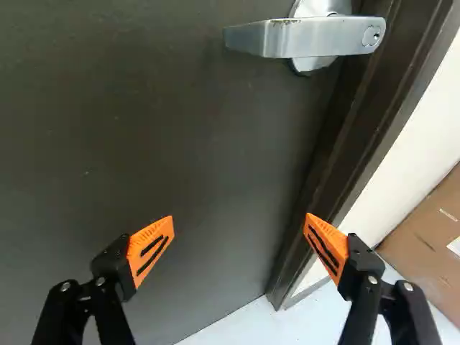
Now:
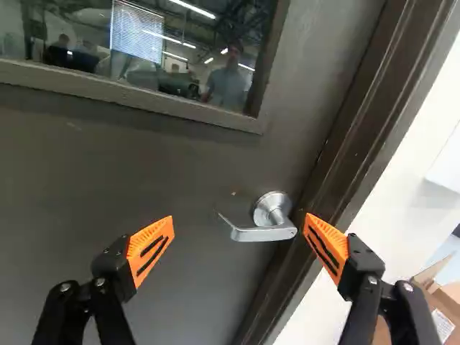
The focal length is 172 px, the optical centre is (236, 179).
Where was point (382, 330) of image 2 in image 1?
[431, 212]
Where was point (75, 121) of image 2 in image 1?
out of view
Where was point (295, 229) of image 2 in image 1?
[381, 25]
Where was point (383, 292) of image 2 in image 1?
on the gripper
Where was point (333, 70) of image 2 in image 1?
out of view
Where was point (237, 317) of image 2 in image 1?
[281, 226]
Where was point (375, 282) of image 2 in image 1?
on the gripper
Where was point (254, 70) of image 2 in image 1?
out of view
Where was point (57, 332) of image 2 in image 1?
on the gripper
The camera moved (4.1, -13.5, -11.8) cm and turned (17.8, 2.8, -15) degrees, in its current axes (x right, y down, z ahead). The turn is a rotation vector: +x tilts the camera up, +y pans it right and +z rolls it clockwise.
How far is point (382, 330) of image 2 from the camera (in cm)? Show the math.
Match in image 1: (431, 212)
Lens distortion: too large to triangulate
Depth by eye ≈ 78.2 cm
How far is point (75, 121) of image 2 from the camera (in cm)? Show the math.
Match in image 1: out of view, so can't triangulate
Depth by eye ≈ 19.3 cm
